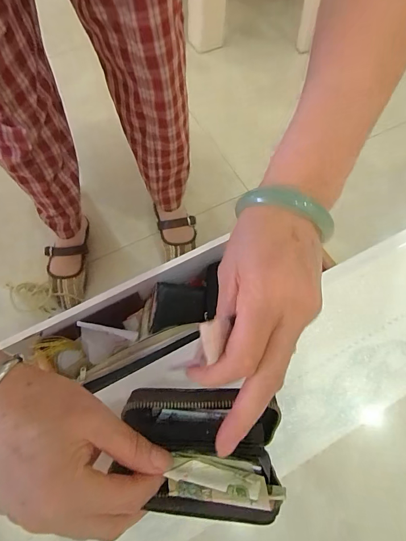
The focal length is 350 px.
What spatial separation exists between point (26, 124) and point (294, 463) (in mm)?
576

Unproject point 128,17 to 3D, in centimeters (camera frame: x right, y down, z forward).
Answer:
(-10.0, -33.9, 46.4)

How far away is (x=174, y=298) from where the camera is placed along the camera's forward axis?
22.51 inches

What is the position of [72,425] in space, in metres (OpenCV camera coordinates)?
(-0.075, 0.089, 0.199)

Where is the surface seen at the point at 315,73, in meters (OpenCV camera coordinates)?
(0.074, -0.129, 0.227)

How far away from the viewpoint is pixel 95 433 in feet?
0.67

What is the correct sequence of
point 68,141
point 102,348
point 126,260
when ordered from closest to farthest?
point 102,348 < point 68,141 < point 126,260

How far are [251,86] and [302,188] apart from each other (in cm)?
106.9

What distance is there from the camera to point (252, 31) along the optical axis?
121.4 cm

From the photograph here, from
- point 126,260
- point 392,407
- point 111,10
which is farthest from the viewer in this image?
point 126,260

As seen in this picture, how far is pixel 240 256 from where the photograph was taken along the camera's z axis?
0.21 metres

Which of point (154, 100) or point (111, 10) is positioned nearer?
point (111, 10)

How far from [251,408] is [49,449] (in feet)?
0.37

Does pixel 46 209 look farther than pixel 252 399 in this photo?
Yes

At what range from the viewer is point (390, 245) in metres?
0.38

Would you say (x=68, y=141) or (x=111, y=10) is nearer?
(x=111, y=10)

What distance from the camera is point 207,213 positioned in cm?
90.0

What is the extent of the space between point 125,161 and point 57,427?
3.654 ft

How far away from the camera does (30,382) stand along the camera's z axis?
20.4 cm

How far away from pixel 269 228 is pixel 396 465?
24.3cm

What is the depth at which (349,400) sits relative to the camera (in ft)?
1.03

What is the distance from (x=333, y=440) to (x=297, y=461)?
0.125 feet

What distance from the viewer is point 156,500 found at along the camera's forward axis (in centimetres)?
22.0
